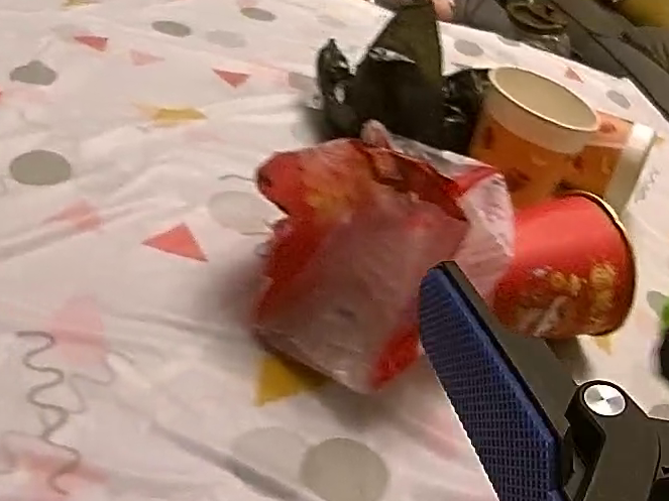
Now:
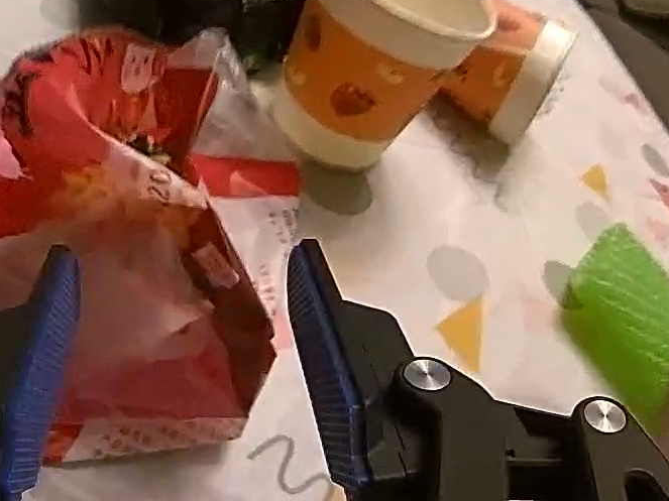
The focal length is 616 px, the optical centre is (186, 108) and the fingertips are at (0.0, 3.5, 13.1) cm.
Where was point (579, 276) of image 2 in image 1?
out of view
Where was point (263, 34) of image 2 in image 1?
[449, 144]
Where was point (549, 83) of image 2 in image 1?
[640, 167]
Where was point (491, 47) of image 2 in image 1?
[597, 144]
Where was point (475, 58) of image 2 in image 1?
[586, 153]
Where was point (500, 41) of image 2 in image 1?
[603, 140]
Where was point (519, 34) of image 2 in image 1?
[615, 134]
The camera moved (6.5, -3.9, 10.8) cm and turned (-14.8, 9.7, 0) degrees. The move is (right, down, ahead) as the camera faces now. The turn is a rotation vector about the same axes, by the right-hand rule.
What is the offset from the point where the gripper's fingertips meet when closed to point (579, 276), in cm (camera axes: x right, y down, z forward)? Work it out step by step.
Same point in image 1: out of view, so can't triangulate
Depth ≈ 20.9 cm
Right of the camera ≈ 16.2 cm
Down from the camera ≈ 6.9 cm
Offset = (right, down, depth) - fingertips = (16.2, 6.9, 20.9) - (0.0, 3.5, 13.1) = (16.2, 3.4, 7.8) cm
If I closed now, would that point be between the fingertips? no
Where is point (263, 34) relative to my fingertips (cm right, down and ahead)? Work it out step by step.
Same point in image 1: (449, 144)
Lens distortion: too large to triangulate
Depth ≈ 25.5 cm
Right of the camera = (x - centre x) * depth / focal length = (263 - 186) * 25.5 / 616 = 3.2 cm
Down from the camera = (y - centre y) * depth / focal length = (34 - 108) * 25.5 / 616 = -3.1 cm
Offset = (right, down, depth) - fingertips = (3.2, -3.1, 25.5) - (0.0, 3.5, 13.1) = (3.2, -6.6, 12.4) cm
If I closed now, would that point be between the fingertips? no
